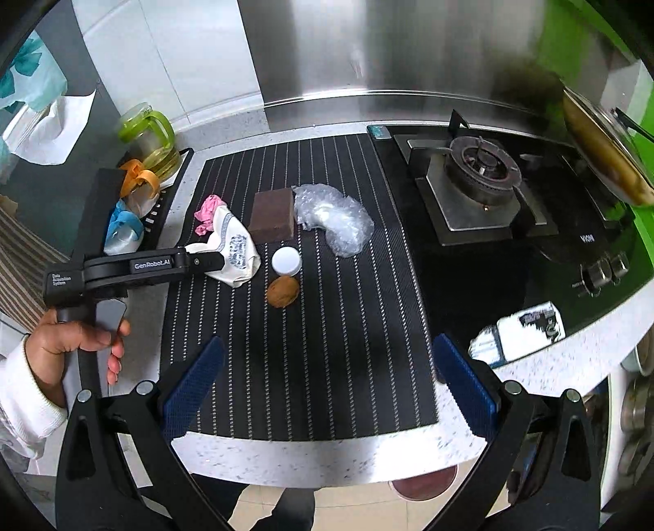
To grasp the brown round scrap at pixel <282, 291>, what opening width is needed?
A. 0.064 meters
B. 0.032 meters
B. 0.032 meters
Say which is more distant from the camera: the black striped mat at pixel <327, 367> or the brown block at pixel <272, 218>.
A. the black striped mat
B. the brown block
B. the brown block
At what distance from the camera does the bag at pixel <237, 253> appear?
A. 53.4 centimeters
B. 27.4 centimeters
B. 27.4 centimeters
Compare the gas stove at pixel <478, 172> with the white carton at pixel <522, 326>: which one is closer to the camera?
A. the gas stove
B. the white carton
B. the white carton
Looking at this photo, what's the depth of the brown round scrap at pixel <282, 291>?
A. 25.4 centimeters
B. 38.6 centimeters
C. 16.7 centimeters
A. 25.4 centimeters
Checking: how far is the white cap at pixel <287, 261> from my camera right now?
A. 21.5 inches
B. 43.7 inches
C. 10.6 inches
C. 10.6 inches
